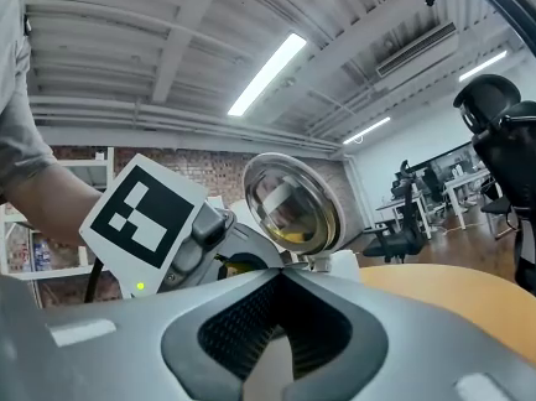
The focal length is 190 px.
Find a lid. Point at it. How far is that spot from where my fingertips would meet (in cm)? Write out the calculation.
Where the fingertips would meet: pixel (270, 266), depth: about 10.7 cm
Lid: pixel (292, 198), depth: about 17.8 cm
Forward = object depth - fingertip depth = 17.8 - 10.7 = 7.1 cm
Right of the fingertips: about 1.7 cm
Down from the fingertips: about -3.4 cm
Total distance = sqrt(forward^2 + right^2 + down^2) = sqrt(7.1^2 + 1.7^2 + (-3.4)^2) = 8.1 cm
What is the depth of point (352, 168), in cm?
515.4
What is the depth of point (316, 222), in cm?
17.3
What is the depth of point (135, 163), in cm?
10.9
